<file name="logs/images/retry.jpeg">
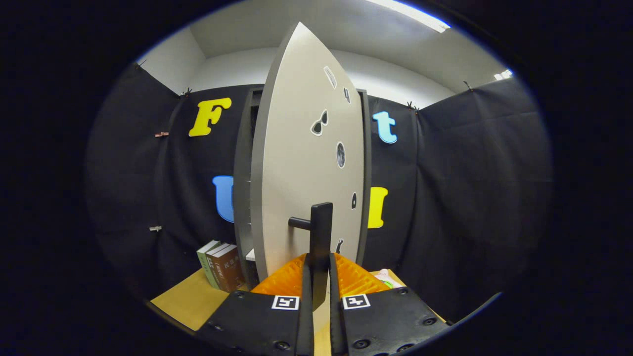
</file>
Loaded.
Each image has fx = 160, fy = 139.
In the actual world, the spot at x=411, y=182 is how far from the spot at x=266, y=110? Going straight from the spot at x=411, y=182 to the spot at x=266, y=110 covers 46.4 in.
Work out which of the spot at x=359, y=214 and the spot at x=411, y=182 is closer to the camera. Weighing the spot at x=359, y=214 against the spot at x=411, y=182 for camera distance, the nearer is the spot at x=359, y=214.
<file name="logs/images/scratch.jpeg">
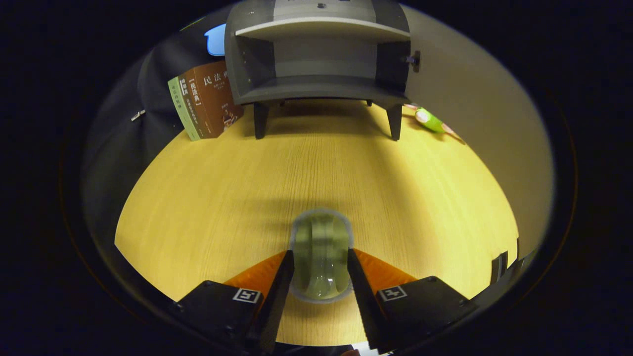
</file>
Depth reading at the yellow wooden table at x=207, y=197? Seen from the camera, the yellow wooden table at x=207, y=197 lies at a depth of 9.6 in.
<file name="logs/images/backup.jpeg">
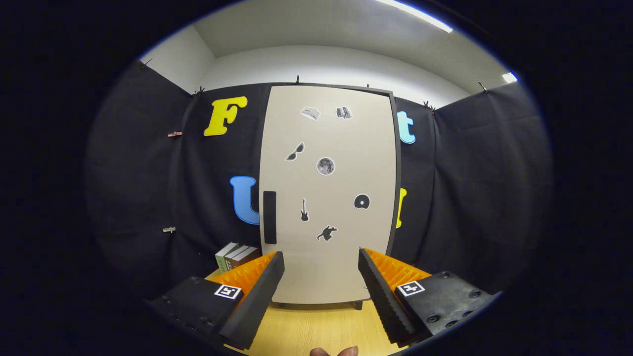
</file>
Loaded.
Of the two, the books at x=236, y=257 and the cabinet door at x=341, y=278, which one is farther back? Looking at the books at x=236, y=257 and the cabinet door at x=341, y=278, the one further back is the books.
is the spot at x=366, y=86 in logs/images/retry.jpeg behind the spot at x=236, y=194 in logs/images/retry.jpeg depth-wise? Yes.
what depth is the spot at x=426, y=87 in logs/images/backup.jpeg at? The range from the camera to the spot at x=426, y=87 in logs/images/backup.jpeg is 39.5 in.
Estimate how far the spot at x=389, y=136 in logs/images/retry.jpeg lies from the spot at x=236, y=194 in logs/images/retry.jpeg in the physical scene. The actual distance between the spot at x=236, y=194 in logs/images/retry.jpeg and the spot at x=389, y=136 in logs/images/retry.jpeg is close to 41.2 in.
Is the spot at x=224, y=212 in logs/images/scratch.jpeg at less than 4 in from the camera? No.
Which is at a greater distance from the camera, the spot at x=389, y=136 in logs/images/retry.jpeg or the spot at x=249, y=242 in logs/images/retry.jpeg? Of the spot at x=389, y=136 in logs/images/retry.jpeg and the spot at x=249, y=242 in logs/images/retry.jpeg, the one with the larger depth is the spot at x=389, y=136 in logs/images/retry.jpeg.
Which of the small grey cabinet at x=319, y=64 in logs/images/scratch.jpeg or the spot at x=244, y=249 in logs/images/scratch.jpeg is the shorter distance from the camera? Checking the small grey cabinet at x=319, y=64 in logs/images/scratch.jpeg against the spot at x=244, y=249 in logs/images/scratch.jpeg, the one with less depth is the spot at x=244, y=249 in logs/images/scratch.jpeg.
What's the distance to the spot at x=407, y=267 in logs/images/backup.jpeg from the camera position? The spot at x=407, y=267 in logs/images/backup.jpeg has a depth from the camera of 3.8 in.
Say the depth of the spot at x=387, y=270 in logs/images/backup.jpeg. The distance from the camera to the spot at x=387, y=270 in logs/images/backup.jpeg comes out to 4.0 in.
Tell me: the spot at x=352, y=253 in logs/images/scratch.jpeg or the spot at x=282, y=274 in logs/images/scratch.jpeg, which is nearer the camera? Comparing the spot at x=352, y=253 in logs/images/scratch.jpeg with the spot at x=282, y=274 in logs/images/scratch.jpeg, the nearer to the camera is the spot at x=282, y=274 in logs/images/scratch.jpeg.
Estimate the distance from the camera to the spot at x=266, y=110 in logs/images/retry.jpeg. The spot at x=266, y=110 in logs/images/retry.jpeg sits 4.8 in from the camera.
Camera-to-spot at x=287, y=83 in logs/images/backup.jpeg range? Along the camera's viewing axis, the spot at x=287, y=83 in logs/images/backup.jpeg is 33.5 in out.
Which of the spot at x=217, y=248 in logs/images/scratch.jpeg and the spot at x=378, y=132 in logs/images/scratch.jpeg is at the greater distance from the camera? From the camera's viewpoint, the farther of the spot at x=217, y=248 in logs/images/scratch.jpeg and the spot at x=378, y=132 in logs/images/scratch.jpeg is the spot at x=378, y=132 in logs/images/scratch.jpeg.
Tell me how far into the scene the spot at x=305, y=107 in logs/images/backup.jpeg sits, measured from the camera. Measured from the camera, the spot at x=305, y=107 in logs/images/backup.jpeg is 15.2 in away.
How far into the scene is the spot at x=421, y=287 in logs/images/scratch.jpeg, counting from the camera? The spot at x=421, y=287 in logs/images/scratch.jpeg appears at a camera distance of 2.4 in.
